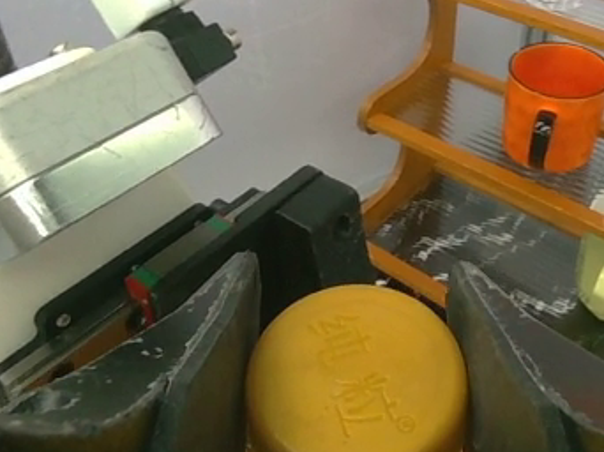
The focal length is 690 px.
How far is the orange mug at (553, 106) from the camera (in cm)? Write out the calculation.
Real size ≈ 8.1 cm
Endpoints: (506, 97), (603, 117)
Size in the image = sqrt((603 - 506)^2 + (117 - 97)^2) = 99 px
Depth = focal length * real size / size in the image = 690 * 8.1 / 99 = 56.5 cm
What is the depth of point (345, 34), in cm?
75.0
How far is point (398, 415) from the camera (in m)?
0.111
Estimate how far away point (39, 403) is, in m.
0.077
